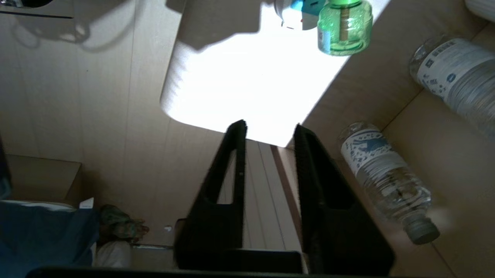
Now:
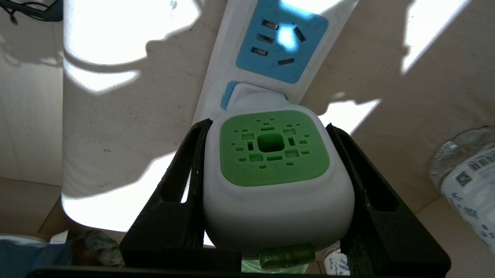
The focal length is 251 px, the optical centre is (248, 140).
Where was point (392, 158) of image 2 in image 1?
[386, 60]
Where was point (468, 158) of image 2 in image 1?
[432, 50]
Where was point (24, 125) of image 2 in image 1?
[43, 102]
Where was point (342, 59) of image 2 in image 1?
out of view
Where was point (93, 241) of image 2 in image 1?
[108, 215]
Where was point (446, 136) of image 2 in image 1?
[420, 42]
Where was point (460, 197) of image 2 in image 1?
[427, 75]
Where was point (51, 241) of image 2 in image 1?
[80, 206]
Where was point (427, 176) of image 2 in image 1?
[408, 76]
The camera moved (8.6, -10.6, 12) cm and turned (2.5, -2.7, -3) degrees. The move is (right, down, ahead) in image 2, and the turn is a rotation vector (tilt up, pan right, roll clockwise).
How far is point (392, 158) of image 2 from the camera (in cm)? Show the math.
Match in image 1: (386, 60)
Lens distortion: small
Without the rotation = (386, 60) rotated by (-2.5, 2.7, 3) degrees = (404, 78)
Parallax in y = 78 - 158 = -80 px
Pixels from centre = 78 - 140 = -62 px
Depth = (focal length * move down - pixels from centre * move ahead) / parallax = (251 * (-10.6) - (-62) * 12) / (-80) = (-2660.6 - (-744)) / (-80) = -1916.6 / (-80) = 24.0 cm
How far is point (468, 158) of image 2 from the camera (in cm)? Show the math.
Match in image 1: (432, 50)
Lens distortion: small
Without the rotation = (432, 50) rotated by (-2.5, 2.7, 3) degrees = (452, 69)
Parallax in y = 69 - 158 = -89 px
Pixels from centre = 69 - 140 = -71 px
Depth = (focal length * move down - pixels from centre * move ahead) / parallax = (251 * (-10.6) - (-71) * 12) / (-89) = (-2660.6 - (-852)) / (-89) = -1808.6 / (-89) = 20.3 cm
